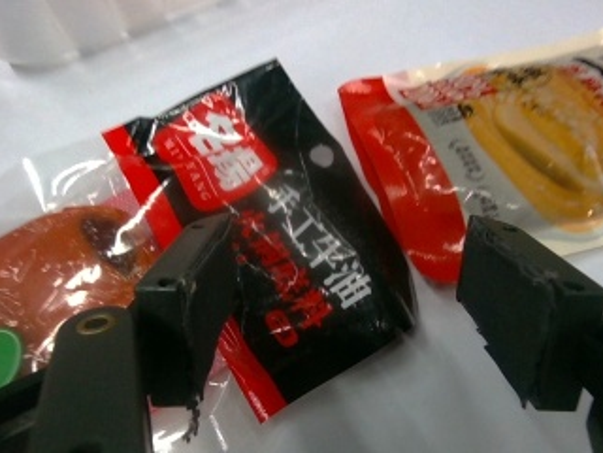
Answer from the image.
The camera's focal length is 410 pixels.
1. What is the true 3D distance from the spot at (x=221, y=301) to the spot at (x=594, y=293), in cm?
It comes to 6.6 centimetres.
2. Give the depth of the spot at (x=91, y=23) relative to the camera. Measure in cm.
Estimated at 18.5 centimetres.
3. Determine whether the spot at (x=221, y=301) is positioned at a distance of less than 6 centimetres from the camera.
no
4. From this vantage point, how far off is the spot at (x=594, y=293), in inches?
Around 2.4 inches.
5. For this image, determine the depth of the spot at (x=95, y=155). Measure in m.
I'd say 0.163 metres.
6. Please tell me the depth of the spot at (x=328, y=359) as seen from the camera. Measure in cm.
About 10.5 centimetres from the camera.
